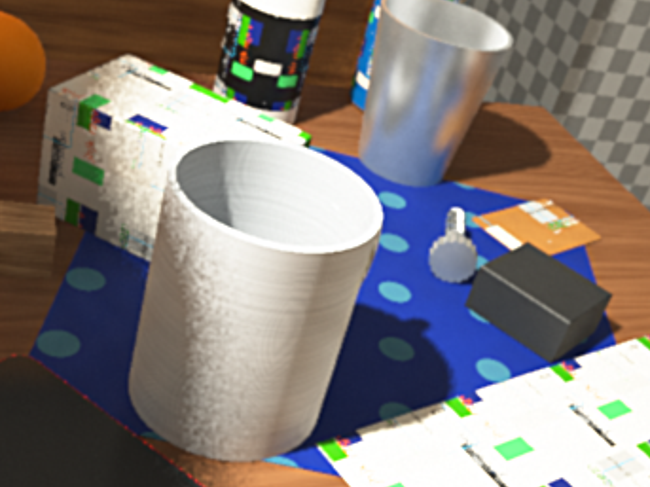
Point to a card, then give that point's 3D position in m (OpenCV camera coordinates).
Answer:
[537,228], at (0.146, -0.010, 0.700)

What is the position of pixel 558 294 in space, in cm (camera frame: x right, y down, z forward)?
(13.2, 2.9, 57.3)

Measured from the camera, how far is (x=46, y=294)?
51.0 cm

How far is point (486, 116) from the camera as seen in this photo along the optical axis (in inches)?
33.47

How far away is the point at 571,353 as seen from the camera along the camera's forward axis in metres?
0.580

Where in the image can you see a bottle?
(273, 19)

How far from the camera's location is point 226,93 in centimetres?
71.6

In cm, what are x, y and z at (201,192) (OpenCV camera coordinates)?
(-5.4, -2.2, 45.6)

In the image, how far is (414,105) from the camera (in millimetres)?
669

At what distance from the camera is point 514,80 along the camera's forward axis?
7.392ft

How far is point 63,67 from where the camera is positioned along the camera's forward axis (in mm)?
726

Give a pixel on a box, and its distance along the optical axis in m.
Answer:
(537, 300), 0.562 m

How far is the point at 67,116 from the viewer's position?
53.6cm
